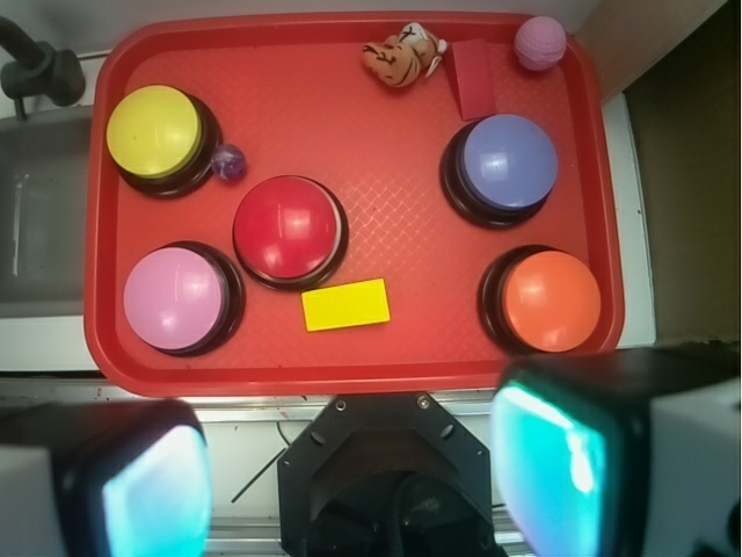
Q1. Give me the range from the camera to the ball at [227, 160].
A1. 10.9 in

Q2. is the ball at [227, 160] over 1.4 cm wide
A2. Yes

